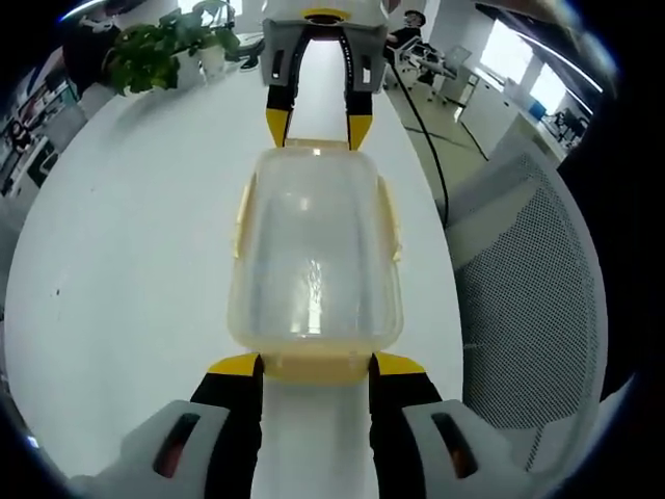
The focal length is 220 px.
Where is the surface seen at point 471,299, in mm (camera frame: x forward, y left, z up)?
(242, -194, -64)

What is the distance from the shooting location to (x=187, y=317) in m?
0.177

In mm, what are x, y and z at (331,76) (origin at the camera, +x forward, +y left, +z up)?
(450, -18, 465)

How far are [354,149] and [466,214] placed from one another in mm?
184

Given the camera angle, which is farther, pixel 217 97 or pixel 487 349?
pixel 217 97

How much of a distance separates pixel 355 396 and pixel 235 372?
5.08 inches

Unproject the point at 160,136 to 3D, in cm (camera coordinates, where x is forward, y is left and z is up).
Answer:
(29.3, 31.9, 22.2)

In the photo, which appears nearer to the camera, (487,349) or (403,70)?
(487,349)

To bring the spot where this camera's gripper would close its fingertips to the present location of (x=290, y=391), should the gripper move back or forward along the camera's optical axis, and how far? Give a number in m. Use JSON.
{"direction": "forward", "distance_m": 0.039}

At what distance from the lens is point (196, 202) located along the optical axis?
0.770ft

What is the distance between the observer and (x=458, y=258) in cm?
26.6

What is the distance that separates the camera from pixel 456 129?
2.017m

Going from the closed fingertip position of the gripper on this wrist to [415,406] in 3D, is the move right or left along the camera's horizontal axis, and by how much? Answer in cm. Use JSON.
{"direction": "right", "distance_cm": 3.5}

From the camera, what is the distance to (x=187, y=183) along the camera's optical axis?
0.246 metres

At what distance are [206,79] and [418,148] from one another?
5.712 ft

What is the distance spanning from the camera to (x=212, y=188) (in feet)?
0.807

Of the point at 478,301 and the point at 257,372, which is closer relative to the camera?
the point at 257,372

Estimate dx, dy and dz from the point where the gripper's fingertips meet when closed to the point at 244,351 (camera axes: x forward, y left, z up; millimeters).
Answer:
(48, 69, -39)

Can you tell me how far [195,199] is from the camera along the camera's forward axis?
23.7 cm

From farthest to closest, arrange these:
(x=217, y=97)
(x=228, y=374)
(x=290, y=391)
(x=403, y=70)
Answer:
1. (x=403, y=70)
2. (x=217, y=97)
3. (x=290, y=391)
4. (x=228, y=374)

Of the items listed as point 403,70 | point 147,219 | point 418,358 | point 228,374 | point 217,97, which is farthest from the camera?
point 403,70

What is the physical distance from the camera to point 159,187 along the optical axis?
0.787 feet

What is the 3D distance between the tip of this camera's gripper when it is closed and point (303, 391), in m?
0.083

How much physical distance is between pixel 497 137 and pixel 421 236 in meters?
2.628

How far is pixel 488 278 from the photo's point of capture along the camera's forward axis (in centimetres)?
22.5

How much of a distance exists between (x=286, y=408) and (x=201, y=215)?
223mm

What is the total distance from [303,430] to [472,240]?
0.297 metres
